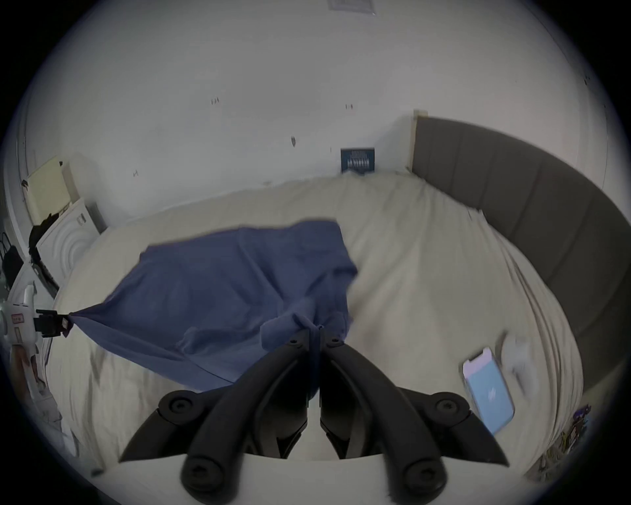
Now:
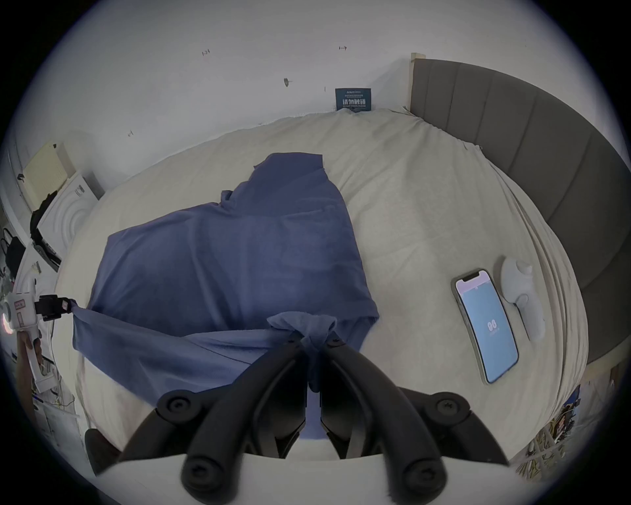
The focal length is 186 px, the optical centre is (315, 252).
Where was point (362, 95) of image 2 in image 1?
[367, 155]
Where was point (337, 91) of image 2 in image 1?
[342, 151]
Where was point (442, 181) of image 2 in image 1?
[451, 263]
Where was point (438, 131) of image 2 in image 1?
[443, 197]
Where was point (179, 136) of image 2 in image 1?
[186, 186]
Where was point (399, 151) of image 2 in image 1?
[410, 230]
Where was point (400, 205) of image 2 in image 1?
[416, 298]
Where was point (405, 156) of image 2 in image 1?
[417, 236]
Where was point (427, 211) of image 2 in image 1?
[439, 301]
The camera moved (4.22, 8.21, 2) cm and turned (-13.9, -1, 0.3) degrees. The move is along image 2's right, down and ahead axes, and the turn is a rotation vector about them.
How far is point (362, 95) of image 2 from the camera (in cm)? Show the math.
Same point in image 1: (367, 155)
Lens distortion: too large to triangulate
Depth by eye ≈ 68.6 cm
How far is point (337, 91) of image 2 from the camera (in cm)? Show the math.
Same point in image 1: (342, 151)
Lens distortion: too large to triangulate
Depth by eye ≈ 67.2 cm
